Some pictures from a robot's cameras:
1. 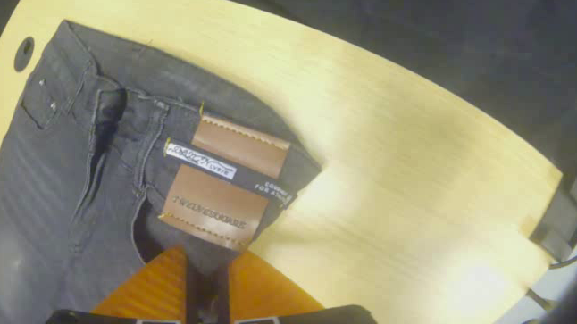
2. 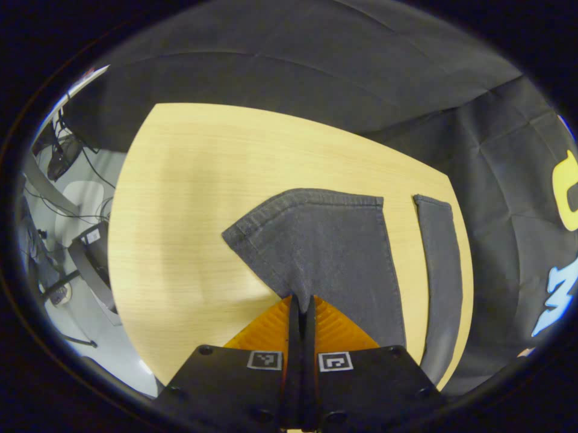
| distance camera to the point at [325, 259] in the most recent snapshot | 204 millimeters. |
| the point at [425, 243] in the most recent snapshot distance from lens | 291 millimeters. |
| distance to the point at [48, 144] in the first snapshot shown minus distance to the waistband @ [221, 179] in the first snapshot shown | 53 millimeters. |
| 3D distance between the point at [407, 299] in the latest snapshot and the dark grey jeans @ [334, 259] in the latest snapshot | 166 millimeters. |
